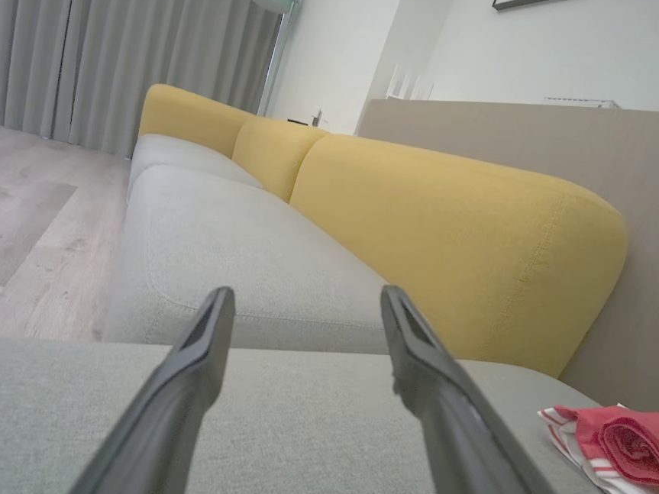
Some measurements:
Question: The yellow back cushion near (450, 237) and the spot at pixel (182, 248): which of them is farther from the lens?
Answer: the yellow back cushion near (450, 237)

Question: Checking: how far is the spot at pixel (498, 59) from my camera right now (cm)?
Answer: approximately 156 centimeters

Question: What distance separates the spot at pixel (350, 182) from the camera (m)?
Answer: approximately 1.22 meters

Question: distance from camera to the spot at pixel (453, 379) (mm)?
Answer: approximately 72 millimeters

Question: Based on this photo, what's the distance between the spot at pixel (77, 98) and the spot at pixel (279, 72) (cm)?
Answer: approximately 162 centimeters

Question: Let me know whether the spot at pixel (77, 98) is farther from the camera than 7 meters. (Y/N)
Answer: N

